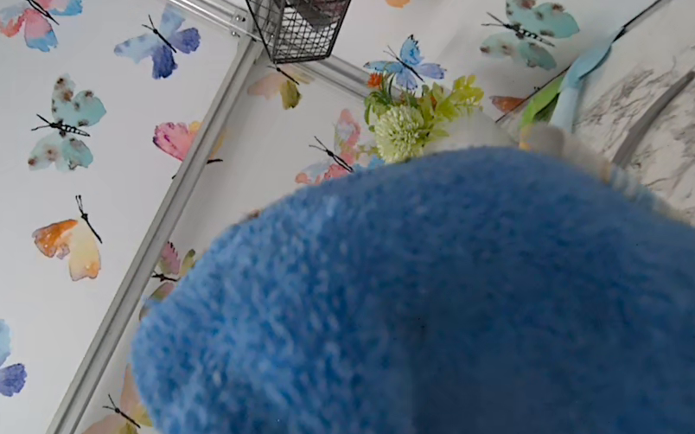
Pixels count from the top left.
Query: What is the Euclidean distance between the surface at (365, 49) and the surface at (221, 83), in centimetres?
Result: 23.1 cm
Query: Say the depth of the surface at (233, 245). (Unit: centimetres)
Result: 7.2 cm
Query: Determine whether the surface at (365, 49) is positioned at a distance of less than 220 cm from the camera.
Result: yes
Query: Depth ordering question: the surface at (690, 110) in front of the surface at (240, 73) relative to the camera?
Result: yes
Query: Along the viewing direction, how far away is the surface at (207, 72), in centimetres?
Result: 93.2 cm
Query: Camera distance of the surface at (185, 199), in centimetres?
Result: 85.8 cm
